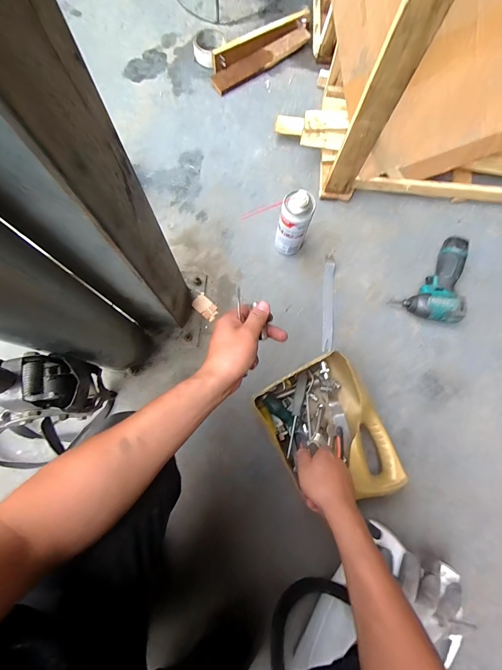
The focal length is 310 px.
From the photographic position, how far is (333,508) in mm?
395

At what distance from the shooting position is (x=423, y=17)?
1.385ft

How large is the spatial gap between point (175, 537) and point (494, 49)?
45.47 inches

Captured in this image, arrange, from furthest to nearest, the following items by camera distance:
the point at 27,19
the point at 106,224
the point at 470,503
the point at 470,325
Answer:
the point at 470,325
the point at 470,503
the point at 106,224
the point at 27,19

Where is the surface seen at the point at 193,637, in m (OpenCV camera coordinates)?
(-0.102, 0.539, 0.566)

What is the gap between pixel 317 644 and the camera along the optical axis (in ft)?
1.756

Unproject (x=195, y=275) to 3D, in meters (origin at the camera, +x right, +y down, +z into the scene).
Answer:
(-0.130, -0.141, 0.729)

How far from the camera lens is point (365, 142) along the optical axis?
622 mm

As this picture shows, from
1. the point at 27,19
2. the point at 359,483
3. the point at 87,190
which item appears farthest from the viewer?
the point at 359,483

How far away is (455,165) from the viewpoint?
0.735m

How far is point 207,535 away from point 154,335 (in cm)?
42.0

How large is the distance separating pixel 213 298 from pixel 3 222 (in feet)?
1.483

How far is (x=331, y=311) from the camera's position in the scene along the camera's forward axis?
0.717 meters

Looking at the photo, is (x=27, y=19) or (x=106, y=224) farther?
(x=106, y=224)

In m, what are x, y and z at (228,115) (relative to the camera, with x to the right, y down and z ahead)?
(-0.060, -0.598, 0.834)

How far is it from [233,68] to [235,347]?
87.8cm

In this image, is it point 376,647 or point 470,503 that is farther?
point 470,503

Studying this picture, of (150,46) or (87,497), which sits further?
(150,46)

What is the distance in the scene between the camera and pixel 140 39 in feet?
2.852

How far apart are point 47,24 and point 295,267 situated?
60.3cm

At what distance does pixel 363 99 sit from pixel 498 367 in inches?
24.36

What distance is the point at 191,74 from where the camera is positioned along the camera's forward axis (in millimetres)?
859

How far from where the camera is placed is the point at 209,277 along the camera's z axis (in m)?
0.730
